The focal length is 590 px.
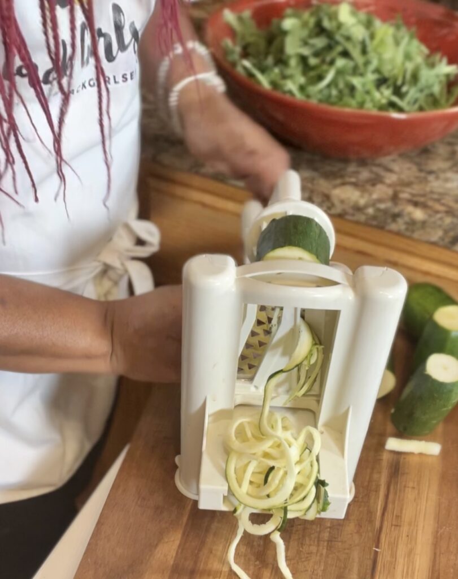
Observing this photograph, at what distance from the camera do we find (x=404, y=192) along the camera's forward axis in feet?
2.77

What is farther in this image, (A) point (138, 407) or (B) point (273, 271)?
(A) point (138, 407)

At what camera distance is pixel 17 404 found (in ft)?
2.38

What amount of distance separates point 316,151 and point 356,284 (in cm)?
48

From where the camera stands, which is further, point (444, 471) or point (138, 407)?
point (138, 407)

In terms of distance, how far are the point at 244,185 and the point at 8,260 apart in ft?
1.09

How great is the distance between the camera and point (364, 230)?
2.67 ft

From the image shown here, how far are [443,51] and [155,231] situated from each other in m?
0.57

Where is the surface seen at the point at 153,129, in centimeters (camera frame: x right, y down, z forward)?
(-12, -25, 94)

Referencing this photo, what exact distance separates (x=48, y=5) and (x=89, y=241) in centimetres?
32

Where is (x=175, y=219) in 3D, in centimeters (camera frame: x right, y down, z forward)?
(-8, -11, 93)

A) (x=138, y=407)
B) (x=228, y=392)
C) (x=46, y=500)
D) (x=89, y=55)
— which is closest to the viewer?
(x=228, y=392)

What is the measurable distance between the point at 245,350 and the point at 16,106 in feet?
1.08

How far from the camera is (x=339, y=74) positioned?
0.88 meters

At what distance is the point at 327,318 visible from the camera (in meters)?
0.50

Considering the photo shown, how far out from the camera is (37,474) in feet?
2.44

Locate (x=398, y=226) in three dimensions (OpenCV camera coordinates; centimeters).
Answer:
(23, -9, 80)

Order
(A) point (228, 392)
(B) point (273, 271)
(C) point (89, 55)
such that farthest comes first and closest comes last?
1. (C) point (89, 55)
2. (A) point (228, 392)
3. (B) point (273, 271)

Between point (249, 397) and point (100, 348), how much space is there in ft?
0.54

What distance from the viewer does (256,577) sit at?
1.77 ft

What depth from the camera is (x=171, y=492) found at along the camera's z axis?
599mm

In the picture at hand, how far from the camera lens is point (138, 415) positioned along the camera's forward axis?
37.4 inches
